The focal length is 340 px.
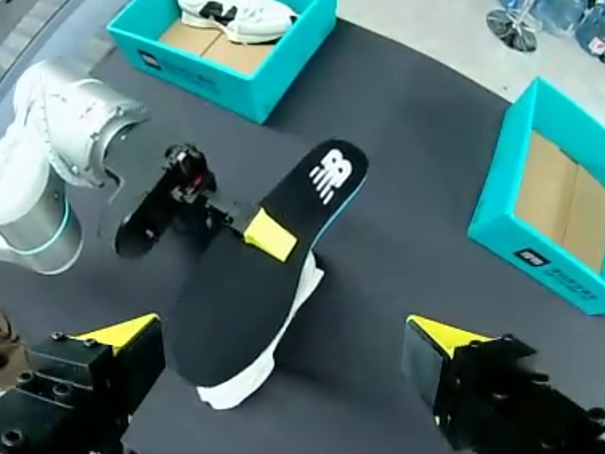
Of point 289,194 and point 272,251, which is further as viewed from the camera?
point 289,194

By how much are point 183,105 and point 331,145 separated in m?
0.427

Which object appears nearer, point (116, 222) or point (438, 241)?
point (116, 222)

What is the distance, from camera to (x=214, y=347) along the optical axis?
9.33 inches

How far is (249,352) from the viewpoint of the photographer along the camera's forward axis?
0.238 m

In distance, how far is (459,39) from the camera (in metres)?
1.568

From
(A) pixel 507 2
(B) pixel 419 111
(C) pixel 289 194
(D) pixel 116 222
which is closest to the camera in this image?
(D) pixel 116 222

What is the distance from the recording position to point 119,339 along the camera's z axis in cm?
8.1

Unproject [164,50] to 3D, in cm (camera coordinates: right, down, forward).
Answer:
(-23.8, -30.3, 49.1)

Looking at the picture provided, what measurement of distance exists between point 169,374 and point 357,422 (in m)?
0.323

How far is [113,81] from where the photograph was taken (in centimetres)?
63.5

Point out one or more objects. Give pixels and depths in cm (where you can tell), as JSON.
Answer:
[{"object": "shoe", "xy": [230, 387]}, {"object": "insole", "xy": [268, 270], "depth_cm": 26.6}]

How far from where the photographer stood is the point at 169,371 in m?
0.509

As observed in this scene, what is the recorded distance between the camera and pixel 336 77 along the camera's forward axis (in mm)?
613

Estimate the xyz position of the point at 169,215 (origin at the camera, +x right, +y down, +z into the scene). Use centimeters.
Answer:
(-11.6, -0.9, 27.9)

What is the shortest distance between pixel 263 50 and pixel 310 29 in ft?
0.419

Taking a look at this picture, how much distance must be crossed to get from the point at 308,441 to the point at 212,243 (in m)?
0.415

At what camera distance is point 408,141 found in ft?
1.908
